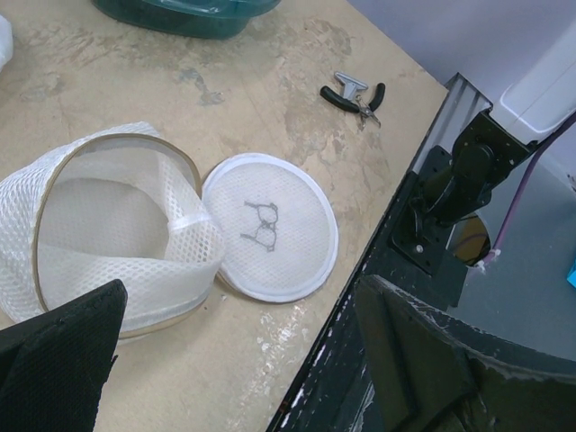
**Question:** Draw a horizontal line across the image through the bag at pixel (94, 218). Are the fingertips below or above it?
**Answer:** Below.

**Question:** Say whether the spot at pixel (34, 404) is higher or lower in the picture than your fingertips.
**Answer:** Lower.

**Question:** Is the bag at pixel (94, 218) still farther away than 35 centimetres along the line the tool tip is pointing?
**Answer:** Nope.

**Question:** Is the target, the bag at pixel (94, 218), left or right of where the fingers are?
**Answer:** Left.

